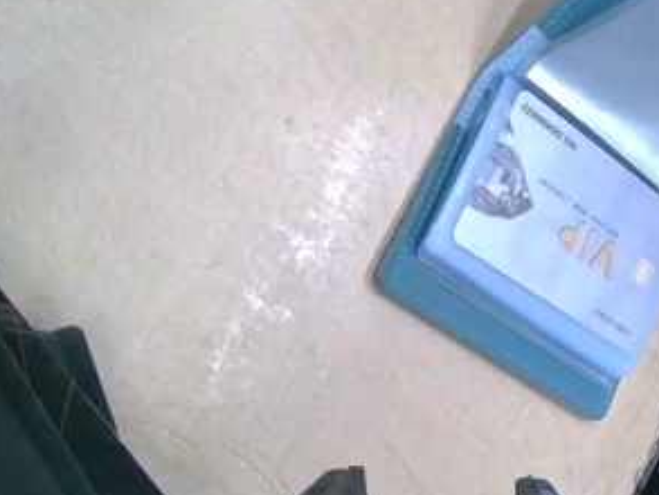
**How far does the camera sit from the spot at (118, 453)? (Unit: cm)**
Around 24.4 cm

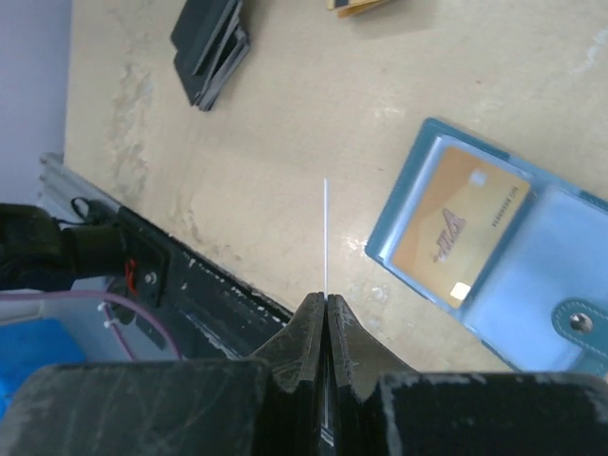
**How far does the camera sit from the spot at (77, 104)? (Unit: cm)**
Around 61.8 cm

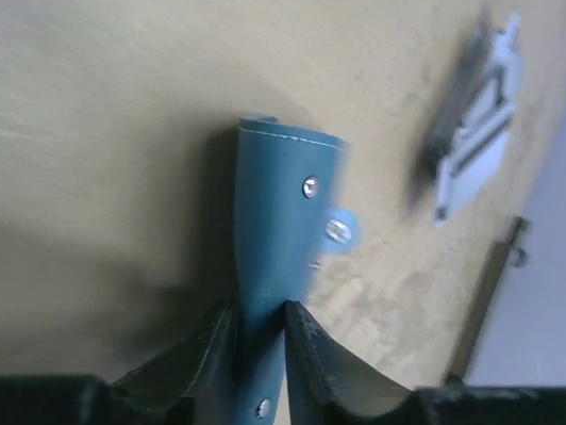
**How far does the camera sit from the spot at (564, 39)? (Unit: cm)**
Around 54.9 cm

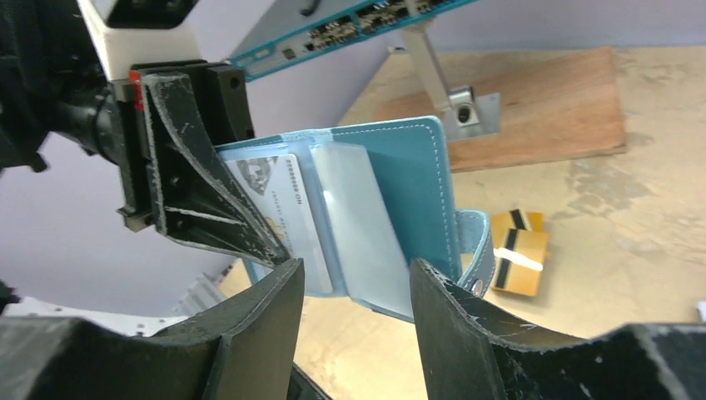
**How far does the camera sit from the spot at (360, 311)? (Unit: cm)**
Around 55.9 cm

